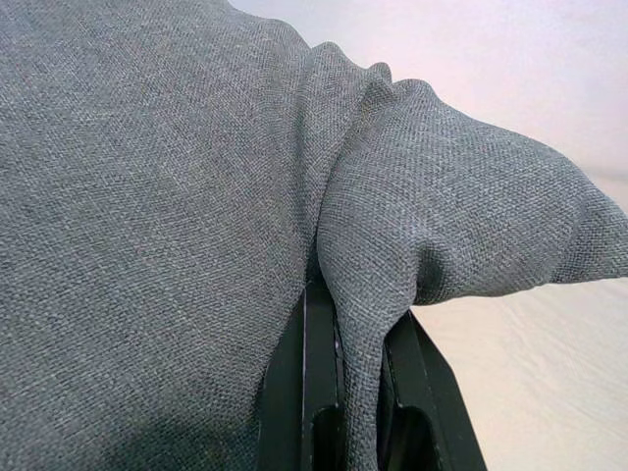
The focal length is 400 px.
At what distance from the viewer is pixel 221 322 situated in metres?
0.083

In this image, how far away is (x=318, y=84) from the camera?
12.1 centimetres

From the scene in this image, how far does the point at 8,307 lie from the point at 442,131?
0.331 feet

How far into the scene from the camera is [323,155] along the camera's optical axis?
4.29 inches

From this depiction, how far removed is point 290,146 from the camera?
11.5 centimetres

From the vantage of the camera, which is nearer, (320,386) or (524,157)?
(320,386)

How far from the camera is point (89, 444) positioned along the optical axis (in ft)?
0.224

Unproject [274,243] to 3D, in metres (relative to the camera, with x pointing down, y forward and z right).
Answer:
(0.004, 0.100, -0.010)

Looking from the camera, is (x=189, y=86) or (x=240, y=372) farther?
(x=189, y=86)

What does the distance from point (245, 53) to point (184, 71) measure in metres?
0.021

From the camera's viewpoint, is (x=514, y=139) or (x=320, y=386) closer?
(x=320, y=386)

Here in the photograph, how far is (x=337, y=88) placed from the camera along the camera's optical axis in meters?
0.121

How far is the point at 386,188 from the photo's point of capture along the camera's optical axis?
0.285 feet

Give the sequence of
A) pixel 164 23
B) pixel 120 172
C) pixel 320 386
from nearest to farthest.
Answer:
pixel 320 386 → pixel 120 172 → pixel 164 23

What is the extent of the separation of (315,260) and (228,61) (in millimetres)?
66

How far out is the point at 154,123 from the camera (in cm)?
9.9

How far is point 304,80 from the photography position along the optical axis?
0.125 metres

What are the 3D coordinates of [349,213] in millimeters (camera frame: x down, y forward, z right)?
(-4, 88, 8)

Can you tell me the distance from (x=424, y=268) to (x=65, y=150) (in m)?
0.083

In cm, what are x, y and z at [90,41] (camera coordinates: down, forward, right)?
(-5.1, 10.7, -6.1)

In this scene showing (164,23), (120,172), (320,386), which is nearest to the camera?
(320,386)

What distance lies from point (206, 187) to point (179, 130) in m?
0.017

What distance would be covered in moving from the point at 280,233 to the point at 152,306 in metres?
0.036
